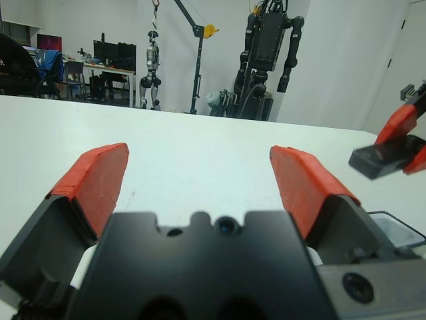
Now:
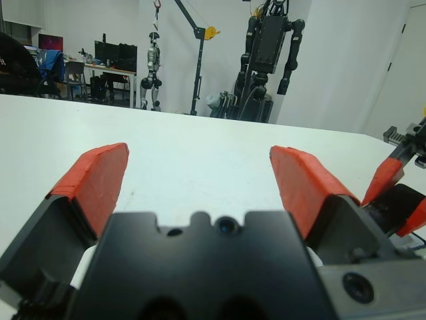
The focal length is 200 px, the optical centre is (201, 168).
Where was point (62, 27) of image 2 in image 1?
[60, 27]
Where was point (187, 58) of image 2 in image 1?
[186, 56]
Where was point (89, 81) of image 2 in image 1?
[88, 81]
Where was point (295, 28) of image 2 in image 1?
[295, 25]
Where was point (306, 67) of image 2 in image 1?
[306, 65]
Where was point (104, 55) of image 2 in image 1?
[103, 55]
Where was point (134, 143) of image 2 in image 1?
[134, 142]
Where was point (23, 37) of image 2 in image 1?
[22, 37]
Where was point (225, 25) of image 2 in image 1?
[224, 22]
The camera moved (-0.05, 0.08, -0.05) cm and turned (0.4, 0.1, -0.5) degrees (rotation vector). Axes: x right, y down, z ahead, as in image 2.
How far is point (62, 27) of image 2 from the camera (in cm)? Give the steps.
Same point in image 1: (60, 27)
Lens distortion: small
With the camera's turn undone = (60, 27) rotated by (-0.4, -0.1, 0.5) degrees = (61, 28)
Parallax in x = 61 − 62 = -1 px, too small to triangulate
Depth ≈ 305.7 cm
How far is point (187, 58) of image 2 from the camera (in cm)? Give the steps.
Same point in image 1: (186, 56)
Lens distortion: small
With the camera's turn undone = (186, 56) rotated by (-0.4, -0.1, 0.5) degrees = (187, 58)
Parallax in x = 187 − 187 = 0 px, too small to triangulate
Depth ≈ 290.7 cm
